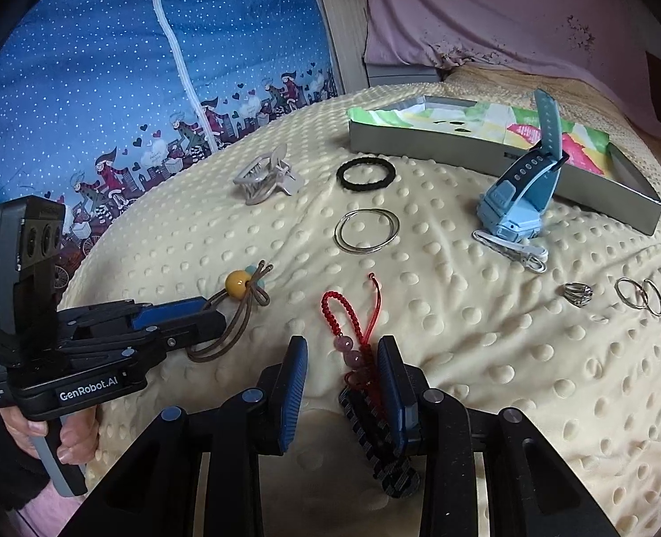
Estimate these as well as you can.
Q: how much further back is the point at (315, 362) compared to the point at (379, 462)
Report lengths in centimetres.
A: 4.2 cm more distance.
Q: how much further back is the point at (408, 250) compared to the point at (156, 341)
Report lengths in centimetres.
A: 4.9 cm more distance.
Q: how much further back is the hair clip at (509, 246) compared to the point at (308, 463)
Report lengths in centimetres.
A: 5.6 cm more distance.
